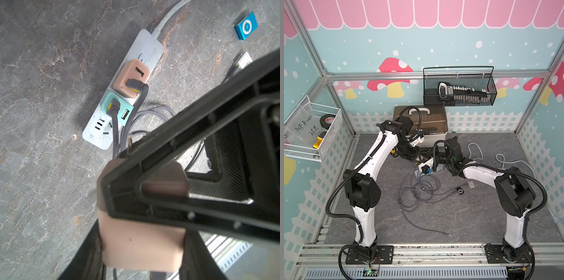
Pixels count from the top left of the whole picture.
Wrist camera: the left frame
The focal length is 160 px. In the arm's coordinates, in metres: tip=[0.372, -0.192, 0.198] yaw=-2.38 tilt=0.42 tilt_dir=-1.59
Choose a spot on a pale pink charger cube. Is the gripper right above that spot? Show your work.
Pale pink charger cube: at (140, 242)
Going straight down, the gripper lands at: (141, 224)
Offset right in the image ≈ -0.007 m
Offset up in the image ≈ 0.008 m (as if seen from straight overhead; perspective puts the point's pixel below the landing spot)
Image right, in the arm's axes = (cos(yaw), sin(yaw)) = (cos(-2.38), sin(-2.38)) = (-0.724, -0.690)
Image up, in the arm's axes = (-sin(yaw), cos(yaw)) = (0.690, -0.724)
Move = offset right · image right + offset up · image up = -0.007 · (-0.724, -0.690) + 0.008 · (0.690, -0.724) = (0.011, -0.001) m
Target = tip + move = (0.372, -0.192) + (0.011, -0.001) = (0.383, -0.193) m
Length of the move = √(0.011² + (-0.001)²) = 0.011 m
Lined up (within 0.02 m)? 0.011 < 0.02, so yes
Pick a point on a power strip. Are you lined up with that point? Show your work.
Power strip: at (150, 45)
Going straight down, the gripper lands at: (141, 224)
Offset right in the image ≈ 0.064 m
Offset up in the image ≈ 0.149 m
Image right, in the arm's axes = (cos(yaw), sin(yaw)) = (cos(-2.38), sin(-2.38)) = (-0.724, -0.690)
Image up, in the arm's axes = (-sin(yaw), cos(yaw)) = (0.690, -0.724)
Move = offset right · image right + offset up · image up = 0.064 · (-0.724, -0.690) + 0.149 · (0.690, -0.724) = (0.056, -0.152) m
Target = tip + move = (0.372, -0.192) + (0.056, -0.152) = (0.428, -0.344) m
Length of the move = √(0.056² + (-0.152)²) = 0.162 m
Lined up (within 0.02 m)? 0.162 ≥ 0.02, so no
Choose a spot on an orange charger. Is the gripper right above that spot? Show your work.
Orange charger: at (125, 70)
Going straight down, the gripper lands at: (141, 224)
Offset right in the image ≈ 0.016 m (as if seen from straight overhead; perspective puts the point's pixel left of the landing spot)
Offset up in the image ≈ 0.106 m
Image right, in the arm's axes = (cos(yaw), sin(yaw)) = (cos(-2.38), sin(-2.38)) = (-0.724, -0.690)
Image up, in the arm's axes = (-sin(yaw), cos(yaw)) = (0.690, -0.724)
Move = offset right · image right + offset up · image up = 0.016 · (-0.724, -0.690) + 0.106 · (0.690, -0.724) = (0.062, -0.088) m
Target = tip + move = (0.372, -0.192) + (0.062, -0.088) = (0.434, -0.280) m
Length of the move = √(0.062² + (-0.088)²) = 0.108 m
Lined up (within 0.02 m)? 0.108 ≥ 0.02, so no
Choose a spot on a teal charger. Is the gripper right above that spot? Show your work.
Teal charger: at (105, 98)
Going straight down, the gripper lands at: (141, 224)
Offset right in the image ≈ -0.007 m
Offset up in the image ≈ 0.076 m
Image right, in the arm's axes = (cos(yaw), sin(yaw)) = (cos(-2.38), sin(-2.38)) = (-0.724, -0.690)
Image up, in the arm's axes = (-sin(yaw), cos(yaw)) = (0.690, -0.724)
Move = offset right · image right + offset up · image up = -0.007 · (-0.724, -0.690) + 0.076 · (0.690, -0.724) = (0.058, -0.050) m
Target = tip + move = (0.372, -0.192) + (0.058, -0.050) = (0.430, -0.242) m
Length of the move = √(0.058² + (-0.050)²) = 0.077 m
Lined up (within 0.02 m)? 0.077 ≥ 0.02, so no
